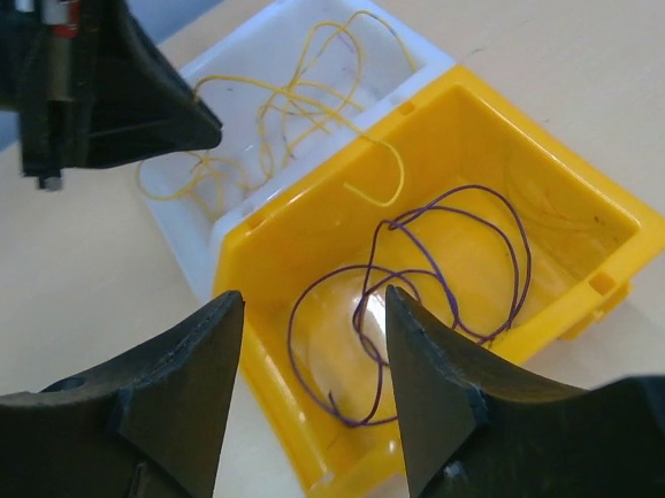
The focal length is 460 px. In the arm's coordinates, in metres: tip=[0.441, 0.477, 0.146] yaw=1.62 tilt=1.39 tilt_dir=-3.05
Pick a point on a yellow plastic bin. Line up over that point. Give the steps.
Yellow plastic bin: at (458, 133)
Spot straight below the gripper: (371, 374)
Offset right in the image: about 0.060 m
Offset up in the image: about 0.108 m
Image right, in the arm's axes = (cos(yaw), sin(yaw)) = (cos(1.62), sin(1.62)) = (-0.049, 0.999)
Image up, in the arm's axes = (-sin(yaw), cos(yaw)) = (-0.999, -0.049)
Move = offset right * image right + offset up * image up = 0.060 * (-0.049, 0.999) + 0.108 * (-0.999, -0.049) = (-0.111, 0.055) m
Goal = tip + move = (0.441, 0.477) + (-0.111, 0.055) = (0.330, 0.532) m
Length of the move = sqrt((-0.111)^2 + 0.055^2) = 0.124 m
Lined up before the move (within 0.02 m)? 0.124 >= 0.02, so no
